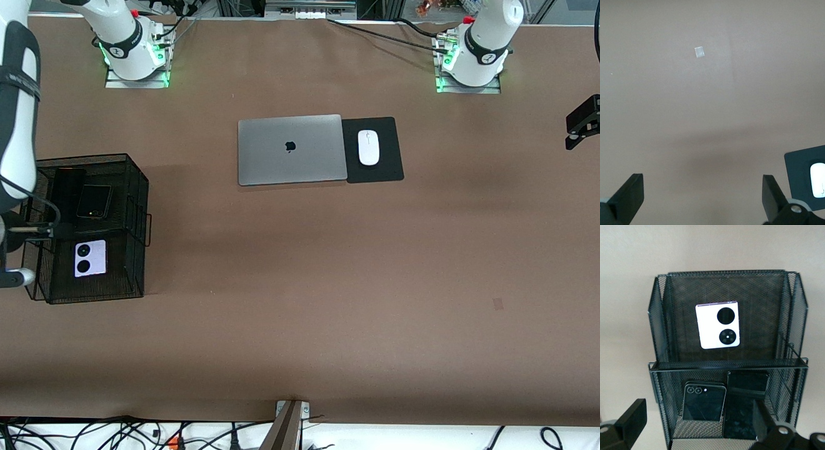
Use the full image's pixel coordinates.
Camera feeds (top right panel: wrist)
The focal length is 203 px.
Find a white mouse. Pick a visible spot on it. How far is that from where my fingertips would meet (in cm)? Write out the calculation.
Where the fingertips would meet: at (703, 179), depth: about 16.4 cm
White mouse: at (820, 179), depth: about 61.9 cm
Forward = object depth - fingertip depth = 61.9 - 16.4 = 45.5 cm
Right of the fingertips: about 33.3 cm
Down from the fingertips: about 17.5 cm
Straight-line distance = sqrt(forward^2 + right^2 + down^2) = sqrt(45.5^2 + 33.3^2 + 17.5^2) = 59.0 cm
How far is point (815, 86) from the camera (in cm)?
60.7
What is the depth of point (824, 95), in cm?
60.8
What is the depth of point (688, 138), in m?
0.630
